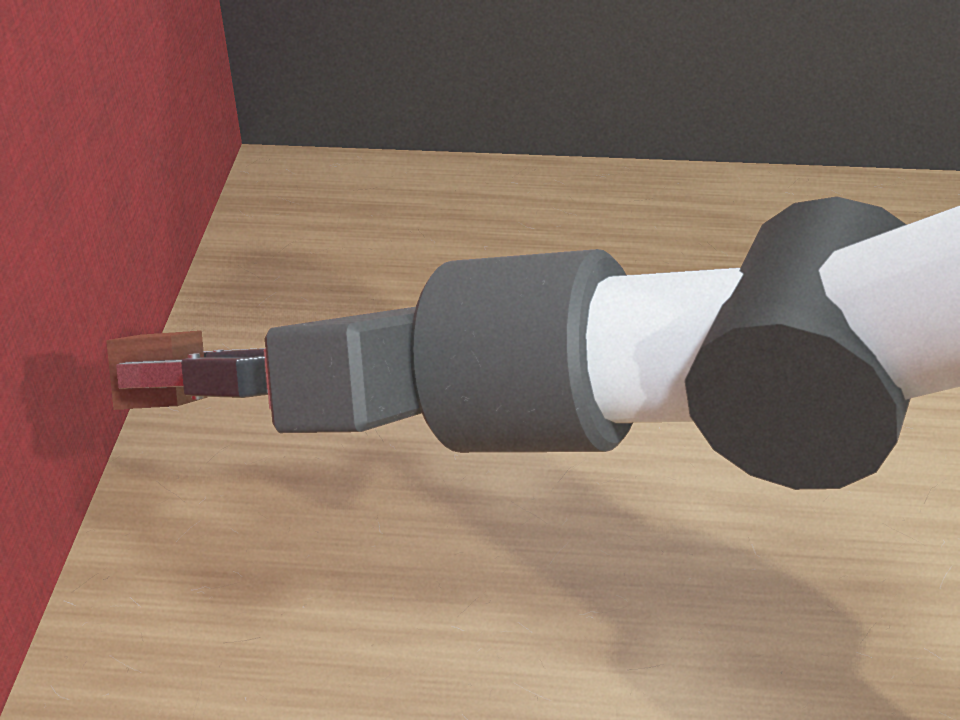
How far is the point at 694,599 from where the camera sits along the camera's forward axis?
0.641 m

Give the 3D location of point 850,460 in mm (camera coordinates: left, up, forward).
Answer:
(-114, -31, 397)

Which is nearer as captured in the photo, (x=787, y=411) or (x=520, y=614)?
(x=787, y=411)

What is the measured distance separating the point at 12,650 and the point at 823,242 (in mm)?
421

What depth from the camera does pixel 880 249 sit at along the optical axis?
1.236ft

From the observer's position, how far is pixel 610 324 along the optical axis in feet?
1.395

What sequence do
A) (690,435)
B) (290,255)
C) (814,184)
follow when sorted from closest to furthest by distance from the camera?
(690,435) < (290,255) < (814,184)

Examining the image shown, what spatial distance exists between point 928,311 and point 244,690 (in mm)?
380

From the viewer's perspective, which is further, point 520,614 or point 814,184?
point 814,184

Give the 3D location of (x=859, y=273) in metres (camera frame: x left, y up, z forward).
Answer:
(-0.112, 0.025, 0.379)

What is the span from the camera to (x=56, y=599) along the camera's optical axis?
646 mm

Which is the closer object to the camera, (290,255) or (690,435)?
(690,435)

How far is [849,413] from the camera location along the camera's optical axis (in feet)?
1.265

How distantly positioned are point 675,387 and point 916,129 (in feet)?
1.874

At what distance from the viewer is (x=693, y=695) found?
0.600 metres

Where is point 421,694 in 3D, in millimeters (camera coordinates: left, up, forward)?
(27, -156, 602)

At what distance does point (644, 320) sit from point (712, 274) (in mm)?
28

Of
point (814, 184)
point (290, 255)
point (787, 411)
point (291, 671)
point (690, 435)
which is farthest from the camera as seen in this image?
point (814, 184)

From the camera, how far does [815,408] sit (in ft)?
1.280

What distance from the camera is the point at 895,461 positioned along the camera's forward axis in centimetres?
71.0

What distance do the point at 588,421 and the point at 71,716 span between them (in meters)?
0.315

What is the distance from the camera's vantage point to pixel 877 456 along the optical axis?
391mm
